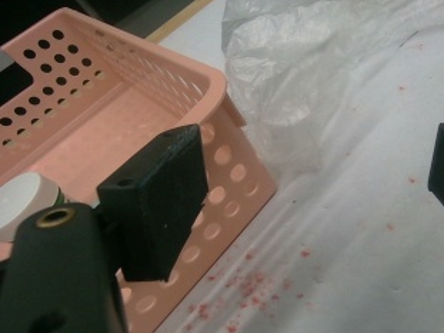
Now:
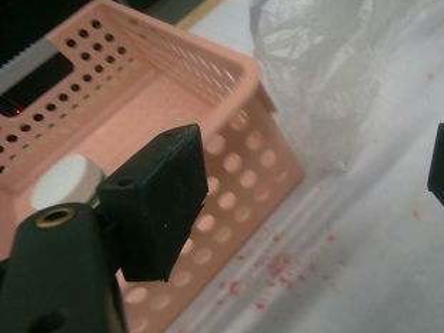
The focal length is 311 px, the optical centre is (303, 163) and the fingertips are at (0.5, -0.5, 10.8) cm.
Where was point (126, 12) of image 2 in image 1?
[91, 23]
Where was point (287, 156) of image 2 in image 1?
[259, 170]
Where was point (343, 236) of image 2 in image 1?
[317, 252]
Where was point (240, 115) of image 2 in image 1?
[209, 128]
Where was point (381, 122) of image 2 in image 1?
[354, 134]
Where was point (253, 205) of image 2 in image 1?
[223, 222]
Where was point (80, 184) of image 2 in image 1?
[33, 204]
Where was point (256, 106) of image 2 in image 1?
[224, 119]
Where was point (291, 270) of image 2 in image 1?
[264, 290]
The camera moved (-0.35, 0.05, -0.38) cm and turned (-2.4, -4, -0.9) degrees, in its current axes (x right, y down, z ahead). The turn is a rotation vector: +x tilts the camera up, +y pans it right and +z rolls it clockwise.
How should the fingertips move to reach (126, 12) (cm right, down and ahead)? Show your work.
In image 1: (91, 23)
Lens distortion: small
Corrected for the turn = (91, 23) rotated by (2.4, 4, 0.9) degrees = (120, 10)
Parallax in x = 120 - 126 = -6 px, too small to triangulate
Depth by eye ≈ 25.1 cm
Right of the camera ≈ -14.4 cm
Down from the camera ≈ -12.4 cm
From the fingertips = (right, down, depth) - fingertips = (-14.4, -12.4, 25.1) - (0.5, -0.5, 10.8) = (-14.9, -11.9, 14.3) cm
Is that point where the fingertips would close? no
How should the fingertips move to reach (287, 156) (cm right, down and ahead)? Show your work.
In image 1: (259, 170)
Lens distortion: small
Corrected for the turn = (259, 170) rotated by (2.4, 4, 0.9) degrees = (281, 156)
Parallax in x = 281 - 287 = -6 px, too small to triangulate
Depth by eye ≈ 17.3 cm
Right of the camera = (x - centre x) · depth / focal length = (287 - 303) · 17.3 / 311 = -0.9 cm
Down from the camera = (y - centre y) · depth / focal length = (156 - 163) · 17.3 / 311 = -0.4 cm
From the fingertips = (right, down, depth) - fingertips = (-0.9, -0.4, 17.3) - (0.5, -0.5, 10.8) = (-1.4, 0.1, 6.5) cm
Is that point where the fingertips would close? no
